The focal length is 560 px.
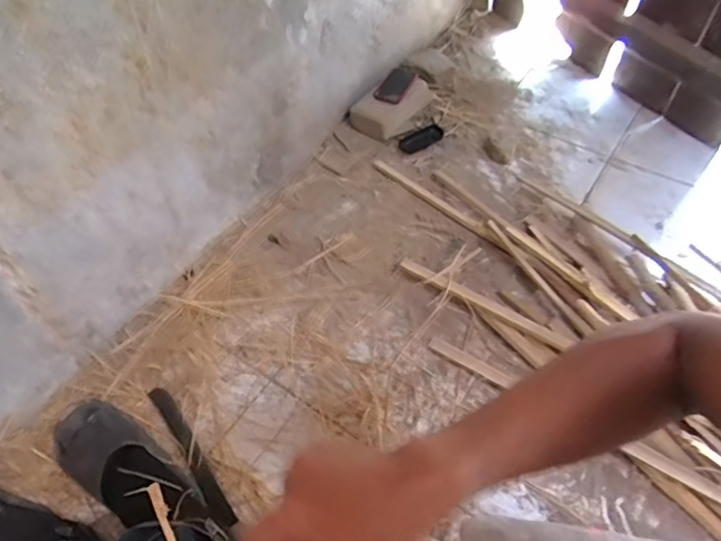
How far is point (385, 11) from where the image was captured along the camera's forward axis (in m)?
1.376

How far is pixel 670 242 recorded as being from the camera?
1210 mm

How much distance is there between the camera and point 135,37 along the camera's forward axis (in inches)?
31.35

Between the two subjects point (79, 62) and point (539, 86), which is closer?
point (79, 62)

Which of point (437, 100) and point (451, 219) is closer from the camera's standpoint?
point (451, 219)

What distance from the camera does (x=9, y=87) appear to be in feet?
2.207

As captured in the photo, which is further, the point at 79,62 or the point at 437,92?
the point at 437,92

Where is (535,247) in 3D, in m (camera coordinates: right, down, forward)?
(0.334, -0.046, 1.089)

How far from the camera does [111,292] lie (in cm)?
98.2

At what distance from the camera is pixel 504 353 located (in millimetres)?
1016

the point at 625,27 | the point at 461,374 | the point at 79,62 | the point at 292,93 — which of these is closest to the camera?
the point at 79,62

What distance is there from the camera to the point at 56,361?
0.950 m

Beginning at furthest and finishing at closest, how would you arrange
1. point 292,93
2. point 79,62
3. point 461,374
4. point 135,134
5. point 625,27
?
point 625,27 → point 292,93 → point 461,374 → point 135,134 → point 79,62

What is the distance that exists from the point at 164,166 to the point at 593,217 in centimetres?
85.3

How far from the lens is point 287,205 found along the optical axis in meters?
1.270

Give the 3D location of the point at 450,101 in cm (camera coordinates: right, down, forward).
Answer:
(23.1, -43.8, 144.7)

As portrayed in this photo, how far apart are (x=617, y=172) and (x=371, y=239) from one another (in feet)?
1.901

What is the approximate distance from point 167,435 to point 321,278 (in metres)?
0.408

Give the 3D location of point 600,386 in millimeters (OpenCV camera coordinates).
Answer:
(178, 86, 430)

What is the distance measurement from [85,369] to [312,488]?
0.757 metres

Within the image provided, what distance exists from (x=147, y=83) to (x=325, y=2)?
0.483m

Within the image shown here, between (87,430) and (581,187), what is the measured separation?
3.620ft

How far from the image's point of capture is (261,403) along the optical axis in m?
0.966
